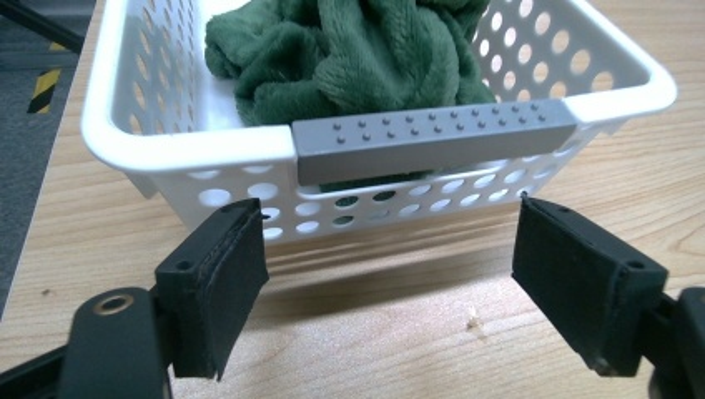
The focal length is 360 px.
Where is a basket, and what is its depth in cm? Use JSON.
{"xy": [574, 78], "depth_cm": 14.8}
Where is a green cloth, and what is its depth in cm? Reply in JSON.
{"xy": [373, 55], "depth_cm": 12.3}
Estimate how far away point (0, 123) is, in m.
0.934
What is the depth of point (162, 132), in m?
0.127
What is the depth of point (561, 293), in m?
0.082
